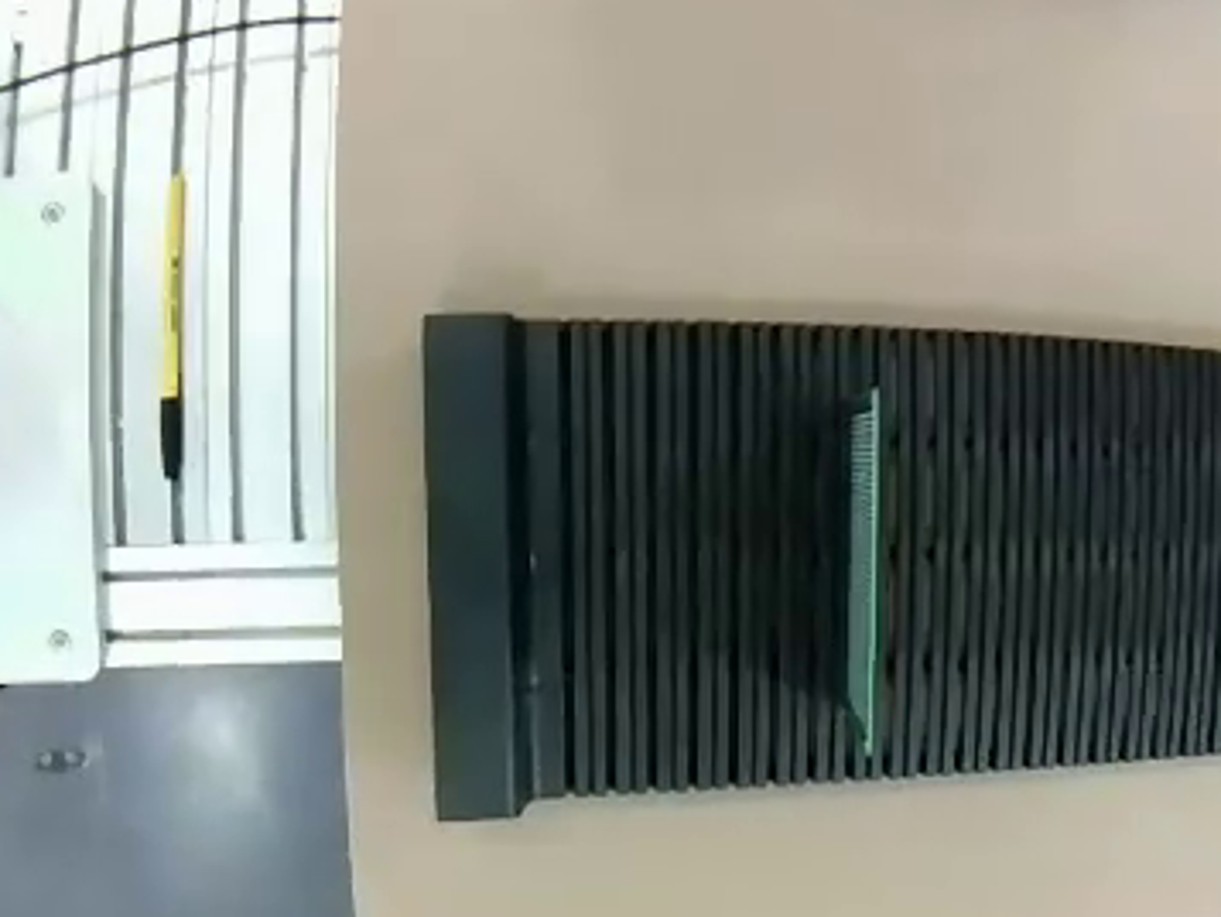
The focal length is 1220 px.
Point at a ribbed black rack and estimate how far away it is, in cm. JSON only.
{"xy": [1157, 552], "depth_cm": 48.2}
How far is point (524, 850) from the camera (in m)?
0.480
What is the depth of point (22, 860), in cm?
133.4
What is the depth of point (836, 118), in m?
0.453
